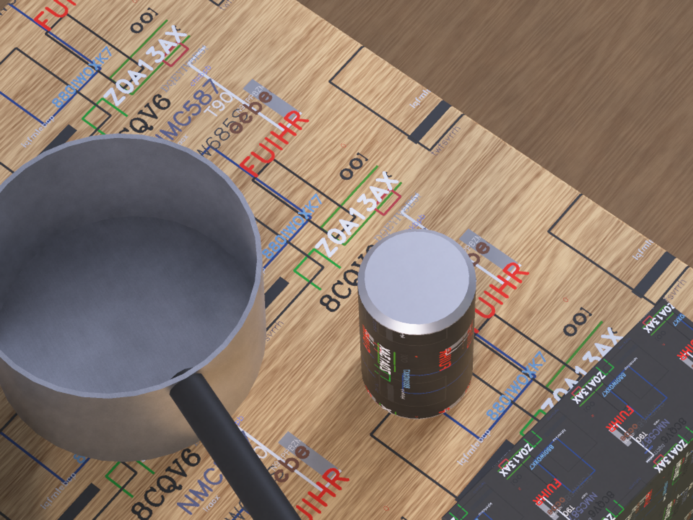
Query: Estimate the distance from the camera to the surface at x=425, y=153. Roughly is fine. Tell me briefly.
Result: Approximately 1.7 metres.
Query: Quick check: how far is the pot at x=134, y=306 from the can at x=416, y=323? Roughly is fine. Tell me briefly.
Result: 0.2 metres or so.
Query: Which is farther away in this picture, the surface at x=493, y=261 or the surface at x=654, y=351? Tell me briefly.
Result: The surface at x=493, y=261.
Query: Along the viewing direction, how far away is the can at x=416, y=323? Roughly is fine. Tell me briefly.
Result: Close to 1.5 metres.
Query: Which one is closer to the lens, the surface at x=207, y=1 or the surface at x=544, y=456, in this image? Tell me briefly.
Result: The surface at x=544, y=456, it seems.
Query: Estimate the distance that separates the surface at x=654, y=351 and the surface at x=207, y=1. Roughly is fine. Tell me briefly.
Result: About 0.5 metres, straight-line.
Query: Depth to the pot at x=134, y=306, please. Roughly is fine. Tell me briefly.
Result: It's about 1.6 metres away.
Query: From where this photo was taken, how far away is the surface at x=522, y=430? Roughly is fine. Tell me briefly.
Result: Its depth is about 1.6 metres.
